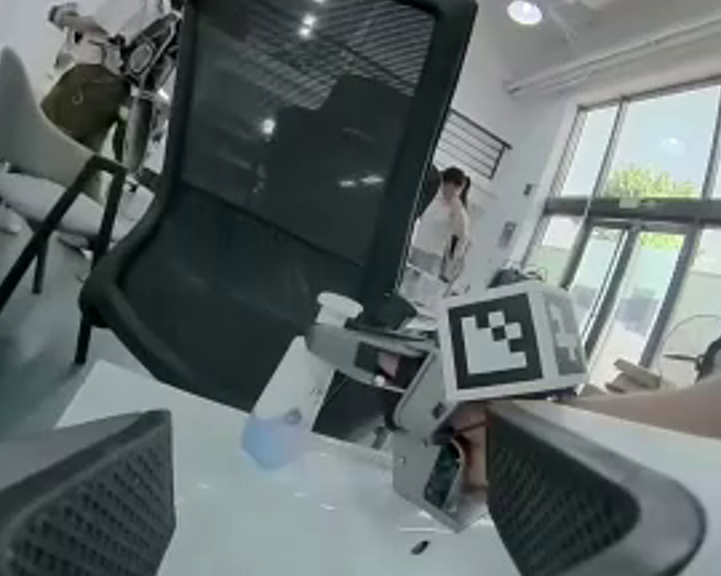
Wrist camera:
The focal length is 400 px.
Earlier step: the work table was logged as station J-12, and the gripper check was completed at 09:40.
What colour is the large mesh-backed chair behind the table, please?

Black

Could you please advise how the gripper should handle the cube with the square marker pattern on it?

Please keep the gripper from scraping or covering the printed pattern, so that the marker stays readable.

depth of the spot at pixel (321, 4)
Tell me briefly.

Around 381 millimeters.

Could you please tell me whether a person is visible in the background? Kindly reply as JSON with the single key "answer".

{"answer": "yes"}

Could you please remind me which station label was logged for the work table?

The work table was logged as station J-12.

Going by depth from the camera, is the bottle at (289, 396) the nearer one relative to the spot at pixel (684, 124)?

Yes.

